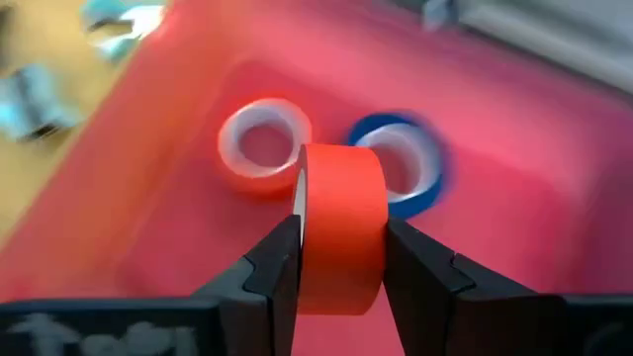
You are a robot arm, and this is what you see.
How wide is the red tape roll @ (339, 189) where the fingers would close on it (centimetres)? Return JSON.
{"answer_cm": 2.4}
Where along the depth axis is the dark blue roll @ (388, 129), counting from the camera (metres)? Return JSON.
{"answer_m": 0.191}
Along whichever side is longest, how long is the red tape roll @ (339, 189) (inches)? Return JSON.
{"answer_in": 2.2}
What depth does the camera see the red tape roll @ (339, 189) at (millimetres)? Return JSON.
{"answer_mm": 98}
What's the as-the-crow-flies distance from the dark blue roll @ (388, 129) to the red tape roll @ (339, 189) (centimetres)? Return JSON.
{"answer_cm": 10.5}
